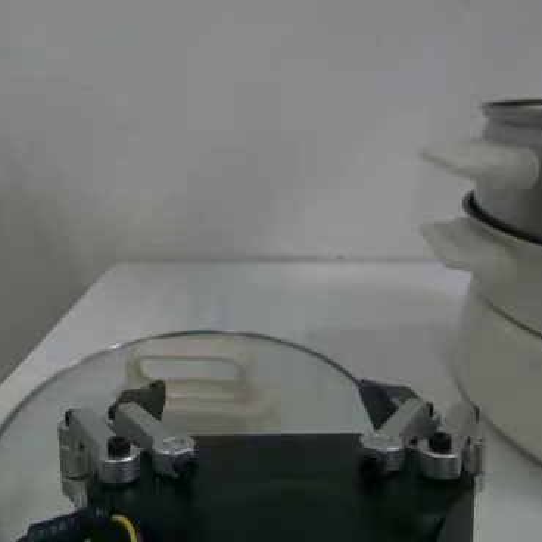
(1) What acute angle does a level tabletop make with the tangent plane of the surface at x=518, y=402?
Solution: Around 89°
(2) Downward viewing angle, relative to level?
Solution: Around 21°
